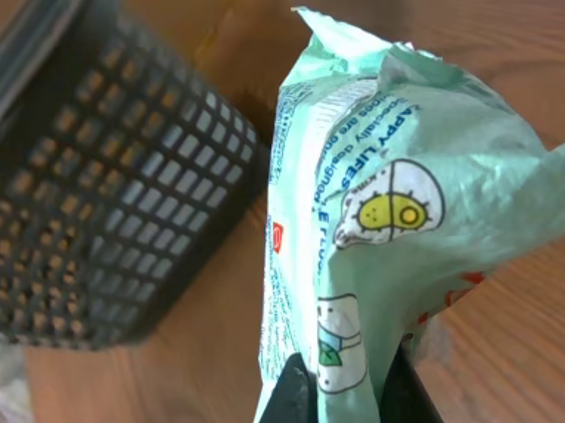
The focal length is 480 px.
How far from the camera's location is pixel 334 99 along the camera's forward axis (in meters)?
0.091

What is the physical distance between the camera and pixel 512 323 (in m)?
0.327

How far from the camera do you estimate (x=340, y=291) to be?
71mm

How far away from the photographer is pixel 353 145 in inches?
3.02

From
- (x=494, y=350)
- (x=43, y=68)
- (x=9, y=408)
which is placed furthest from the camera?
(x=9, y=408)

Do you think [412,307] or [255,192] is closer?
[412,307]

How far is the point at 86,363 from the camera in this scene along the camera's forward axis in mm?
722

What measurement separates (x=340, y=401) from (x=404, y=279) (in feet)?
0.074

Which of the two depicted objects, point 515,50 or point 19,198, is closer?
point 515,50

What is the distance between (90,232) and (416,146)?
48.4cm

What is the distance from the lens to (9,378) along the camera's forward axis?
0.992 metres

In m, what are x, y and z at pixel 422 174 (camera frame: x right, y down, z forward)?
(0.021, -0.005, 0.069)

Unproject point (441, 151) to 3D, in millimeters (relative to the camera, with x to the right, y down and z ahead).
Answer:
(25, -9, 72)

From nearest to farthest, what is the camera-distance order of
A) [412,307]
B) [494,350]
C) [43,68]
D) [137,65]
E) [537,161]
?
[537,161], [412,307], [494,350], [43,68], [137,65]

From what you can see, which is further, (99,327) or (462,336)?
(99,327)

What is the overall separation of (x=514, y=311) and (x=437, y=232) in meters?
0.304

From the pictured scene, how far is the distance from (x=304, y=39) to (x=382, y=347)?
65.9cm

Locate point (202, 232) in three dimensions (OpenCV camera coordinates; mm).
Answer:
(-92, 25, 579)

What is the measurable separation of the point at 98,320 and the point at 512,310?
0.455 metres

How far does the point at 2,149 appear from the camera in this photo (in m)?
0.414

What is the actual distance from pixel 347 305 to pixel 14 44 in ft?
2.092

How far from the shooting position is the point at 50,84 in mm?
406

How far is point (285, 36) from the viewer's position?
0.728 m
